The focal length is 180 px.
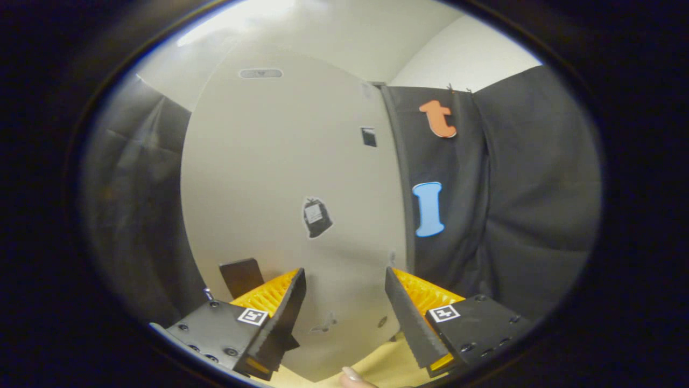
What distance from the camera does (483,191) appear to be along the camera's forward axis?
0.67 metres

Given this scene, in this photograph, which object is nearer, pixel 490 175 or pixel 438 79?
pixel 490 175

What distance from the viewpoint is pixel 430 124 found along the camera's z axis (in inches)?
26.24

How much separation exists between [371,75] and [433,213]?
1.63 metres

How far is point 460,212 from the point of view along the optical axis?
0.69 meters

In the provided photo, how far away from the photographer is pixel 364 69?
1.29 meters

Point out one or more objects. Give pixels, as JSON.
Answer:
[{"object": "small dark square", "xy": [368, 136]}, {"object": "small dark tag-like sticker", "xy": [316, 217]}, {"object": "small dark block", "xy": [240, 276]}]

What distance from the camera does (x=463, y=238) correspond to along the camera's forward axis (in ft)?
2.32

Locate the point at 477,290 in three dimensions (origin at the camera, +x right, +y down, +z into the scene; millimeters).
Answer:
(766, 615, 708)

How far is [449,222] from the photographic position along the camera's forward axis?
2.339 feet

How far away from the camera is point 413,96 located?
0.66m

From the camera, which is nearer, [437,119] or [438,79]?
[437,119]

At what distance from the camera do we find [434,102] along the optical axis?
64.6 centimetres

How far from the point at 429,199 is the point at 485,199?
1.028 ft

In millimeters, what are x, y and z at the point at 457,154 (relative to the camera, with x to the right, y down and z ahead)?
(492, -242, 665)

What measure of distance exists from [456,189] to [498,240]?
0.39 metres

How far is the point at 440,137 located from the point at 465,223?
467 mm
